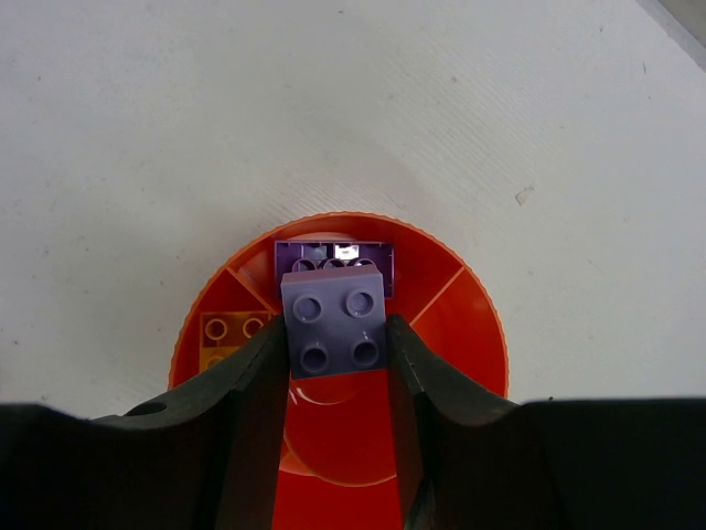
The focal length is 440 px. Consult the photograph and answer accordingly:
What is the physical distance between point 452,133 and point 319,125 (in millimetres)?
91

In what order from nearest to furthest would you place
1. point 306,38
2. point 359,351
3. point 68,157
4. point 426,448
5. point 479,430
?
point 479,430 < point 426,448 < point 359,351 < point 68,157 < point 306,38

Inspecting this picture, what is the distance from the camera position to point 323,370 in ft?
0.429

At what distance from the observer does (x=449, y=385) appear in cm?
8.5

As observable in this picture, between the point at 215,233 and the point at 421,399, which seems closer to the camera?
the point at 421,399

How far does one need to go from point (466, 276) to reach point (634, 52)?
0.265 m

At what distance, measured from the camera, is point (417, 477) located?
7.3 centimetres

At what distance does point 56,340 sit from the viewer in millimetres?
246

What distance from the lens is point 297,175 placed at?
0.895 ft

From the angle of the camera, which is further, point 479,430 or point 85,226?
point 85,226

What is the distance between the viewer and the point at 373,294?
13.3 cm

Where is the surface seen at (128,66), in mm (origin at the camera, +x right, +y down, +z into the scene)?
(-132, -117, 252)

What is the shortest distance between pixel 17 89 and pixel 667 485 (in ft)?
1.043

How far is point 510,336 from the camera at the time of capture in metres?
0.306

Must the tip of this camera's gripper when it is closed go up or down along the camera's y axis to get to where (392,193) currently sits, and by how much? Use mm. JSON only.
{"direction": "up", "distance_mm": 68}

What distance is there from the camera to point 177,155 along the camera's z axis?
0.258 m

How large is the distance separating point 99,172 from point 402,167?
0.599 feet

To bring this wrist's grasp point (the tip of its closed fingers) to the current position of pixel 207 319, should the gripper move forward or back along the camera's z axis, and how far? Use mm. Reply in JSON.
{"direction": "forward", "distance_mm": 31}

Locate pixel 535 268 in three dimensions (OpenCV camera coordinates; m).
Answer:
(0.128, 0.000, 0.309)

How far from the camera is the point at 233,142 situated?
26.5 cm

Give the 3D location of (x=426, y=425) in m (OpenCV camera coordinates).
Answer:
(0.010, 0.023, 0.062)

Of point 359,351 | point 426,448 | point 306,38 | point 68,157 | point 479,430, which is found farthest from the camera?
point 306,38

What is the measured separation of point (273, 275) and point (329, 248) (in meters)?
0.026

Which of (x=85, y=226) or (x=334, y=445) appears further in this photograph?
(x=85, y=226)

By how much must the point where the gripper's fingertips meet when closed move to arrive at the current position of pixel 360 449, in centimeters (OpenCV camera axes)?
(0.7, 5.8, 3.6)

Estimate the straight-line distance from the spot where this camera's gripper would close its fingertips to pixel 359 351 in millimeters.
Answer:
17

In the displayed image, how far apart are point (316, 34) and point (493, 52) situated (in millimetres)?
124
